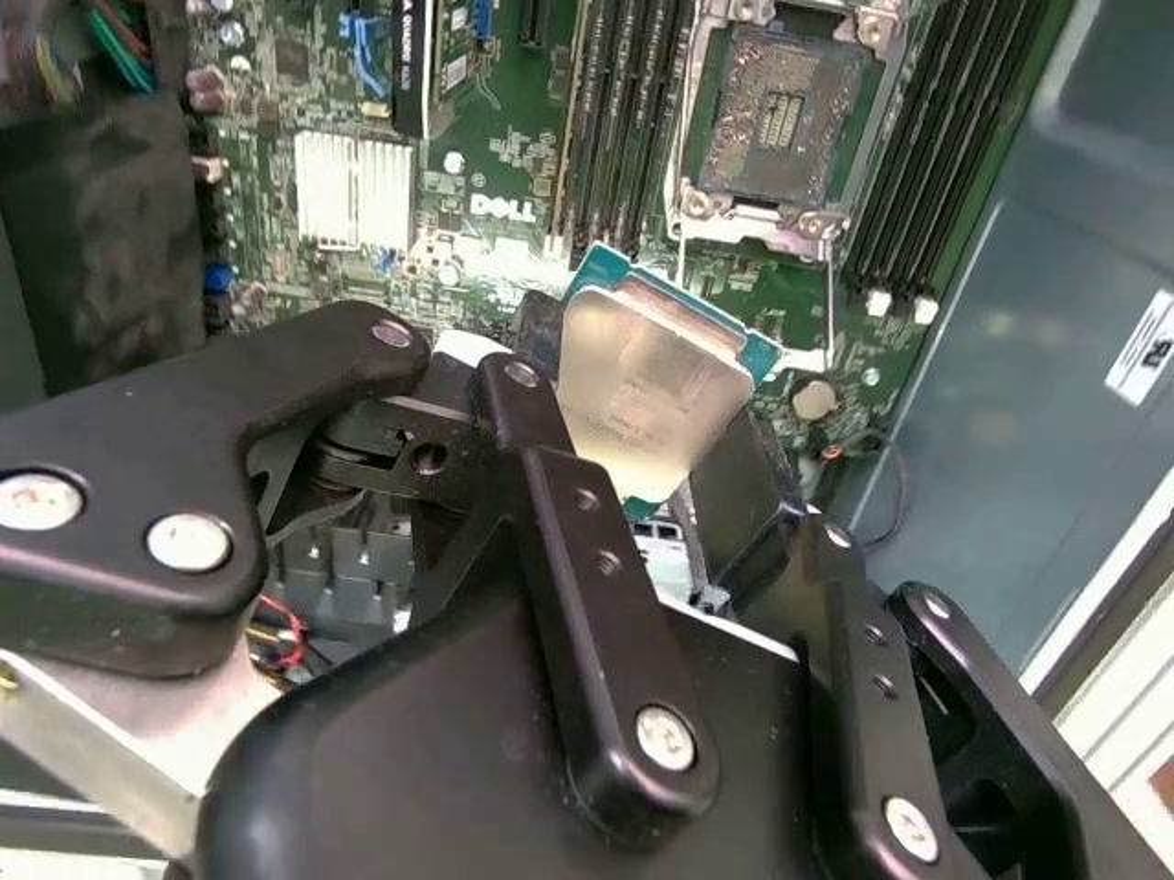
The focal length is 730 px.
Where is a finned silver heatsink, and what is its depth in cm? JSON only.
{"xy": [358, 184], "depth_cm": 28.2}
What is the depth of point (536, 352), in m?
0.12
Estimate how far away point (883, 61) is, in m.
0.26
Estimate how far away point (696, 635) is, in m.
0.09
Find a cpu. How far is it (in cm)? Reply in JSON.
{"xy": [642, 385], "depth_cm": 14.6}
